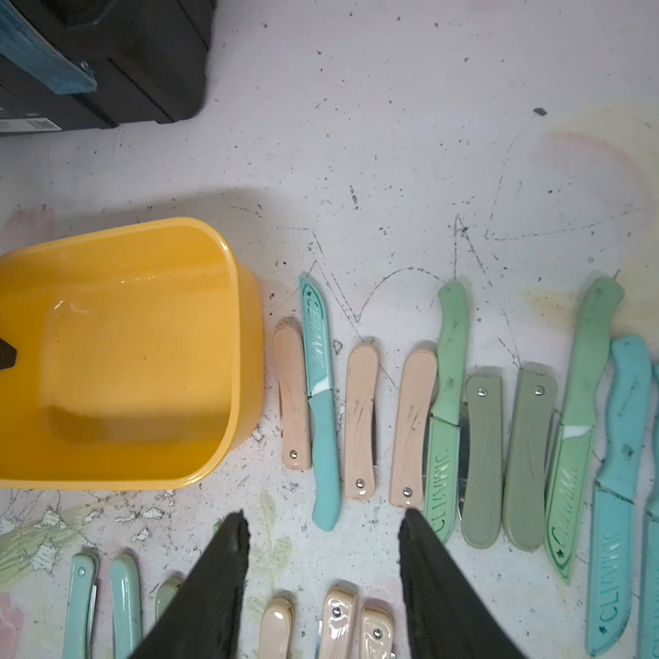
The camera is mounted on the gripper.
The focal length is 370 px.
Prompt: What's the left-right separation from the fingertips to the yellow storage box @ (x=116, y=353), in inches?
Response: left: 7.1 in

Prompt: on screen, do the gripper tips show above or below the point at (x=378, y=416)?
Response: below

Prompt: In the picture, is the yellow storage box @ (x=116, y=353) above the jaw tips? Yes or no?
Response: yes

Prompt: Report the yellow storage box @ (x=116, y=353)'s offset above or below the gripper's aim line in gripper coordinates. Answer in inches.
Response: down: 3.2 in

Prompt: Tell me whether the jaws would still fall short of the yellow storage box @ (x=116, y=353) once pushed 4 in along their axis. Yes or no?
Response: yes

